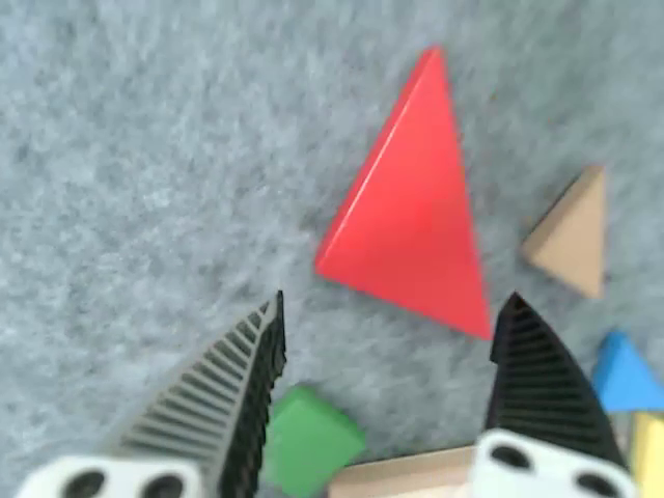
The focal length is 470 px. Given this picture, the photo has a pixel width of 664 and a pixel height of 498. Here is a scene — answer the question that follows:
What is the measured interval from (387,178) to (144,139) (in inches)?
2.86

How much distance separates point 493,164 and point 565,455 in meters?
0.102

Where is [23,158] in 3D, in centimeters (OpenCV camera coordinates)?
(-8.5, -2.5, 13.4)

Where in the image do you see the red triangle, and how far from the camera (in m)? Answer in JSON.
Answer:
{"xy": [410, 208], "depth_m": 0.152}

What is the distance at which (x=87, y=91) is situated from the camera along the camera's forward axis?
0.130 m

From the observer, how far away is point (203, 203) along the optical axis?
0.469ft

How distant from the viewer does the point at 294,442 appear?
175 millimetres

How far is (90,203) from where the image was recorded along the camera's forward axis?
5.51 inches

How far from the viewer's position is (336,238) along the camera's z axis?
0.492ft

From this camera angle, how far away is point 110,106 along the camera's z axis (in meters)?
0.132

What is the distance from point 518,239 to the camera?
16.7 cm

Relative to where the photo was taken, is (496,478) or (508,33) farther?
(508,33)

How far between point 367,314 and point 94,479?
0.105m

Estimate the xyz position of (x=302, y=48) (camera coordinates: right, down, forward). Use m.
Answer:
(-0.006, -0.055, 0.132)

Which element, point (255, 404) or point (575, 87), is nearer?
point (255, 404)

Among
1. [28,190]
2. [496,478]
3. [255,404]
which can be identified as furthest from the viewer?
[28,190]

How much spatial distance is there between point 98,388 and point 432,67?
0.153m

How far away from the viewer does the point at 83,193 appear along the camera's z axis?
0.139 meters
